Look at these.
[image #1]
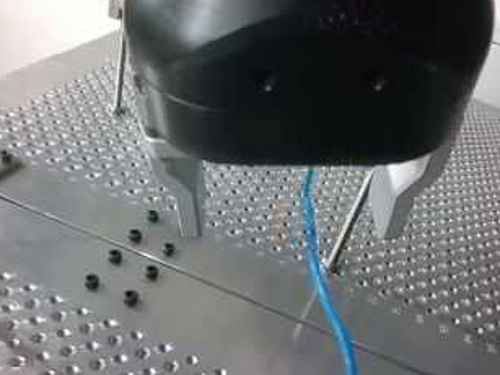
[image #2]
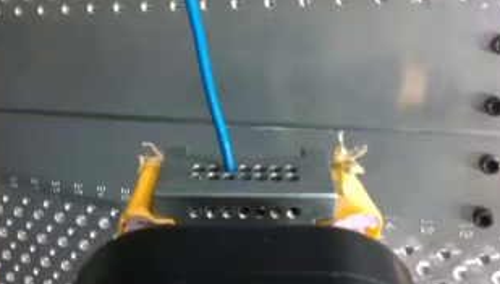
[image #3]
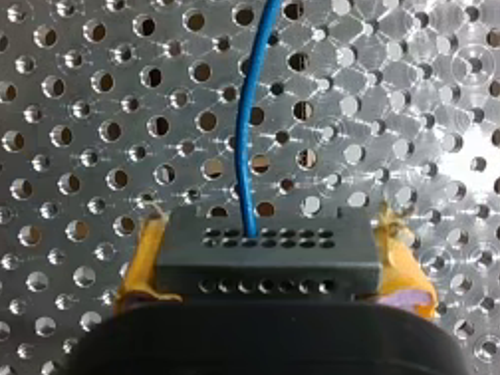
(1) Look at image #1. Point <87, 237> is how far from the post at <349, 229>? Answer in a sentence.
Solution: The distance of the post at <349, 229> from point <87, 237> is about 211 millimeters.
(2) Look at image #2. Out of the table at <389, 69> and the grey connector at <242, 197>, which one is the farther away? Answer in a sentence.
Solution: When the table at <389, 69> and the grey connector at <242, 197> are compared by camera distance, the farther is the table.
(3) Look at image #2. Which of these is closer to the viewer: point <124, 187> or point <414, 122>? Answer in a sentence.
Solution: Measured from the camera, the closer of point <124, 187> and point <414, 122> is point <414, 122>.
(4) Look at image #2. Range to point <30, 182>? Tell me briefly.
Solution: Point <30, 182> has a depth from the camera of 368 millimeters.
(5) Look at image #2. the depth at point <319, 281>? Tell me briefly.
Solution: Point <319, 281> sits 76 millimeters from the camera.
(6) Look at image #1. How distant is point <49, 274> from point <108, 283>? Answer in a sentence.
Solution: Measured in 3D, the distance from point <108, 283> to point <49, 274> is 40 millimeters.
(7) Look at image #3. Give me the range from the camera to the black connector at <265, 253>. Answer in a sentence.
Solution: The black connector at <265, 253> has a depth from the camera of 113 millimeters.
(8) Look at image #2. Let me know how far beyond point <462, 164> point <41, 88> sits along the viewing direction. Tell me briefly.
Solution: Depth-wise, point <41, 88> exceeds point <462, 164> by 81 millimeters.
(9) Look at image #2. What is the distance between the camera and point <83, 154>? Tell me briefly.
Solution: In camera coordinates, point <83, 154> has a depth of 344 millimeters.
